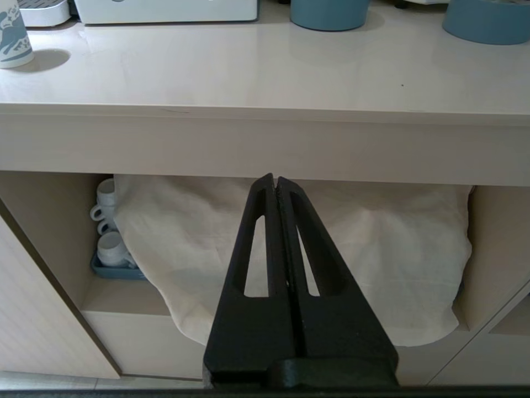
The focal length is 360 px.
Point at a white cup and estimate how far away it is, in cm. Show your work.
Location: (112, 252)
Endpoints: (103, 235), (120, 266)
Size in the image = √((120 - 103)² + (266 - 235)²) = 35 px
Real size ≈ 7.7 cm
Distance = focal length · real size / size in the image = 360 · 7.7 / 35 = 79.2 cm
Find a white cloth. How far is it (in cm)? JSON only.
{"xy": [395, 223], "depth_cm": 65.6}
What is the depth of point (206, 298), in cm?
75.3
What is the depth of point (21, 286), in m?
0.67
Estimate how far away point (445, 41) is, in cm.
50.1
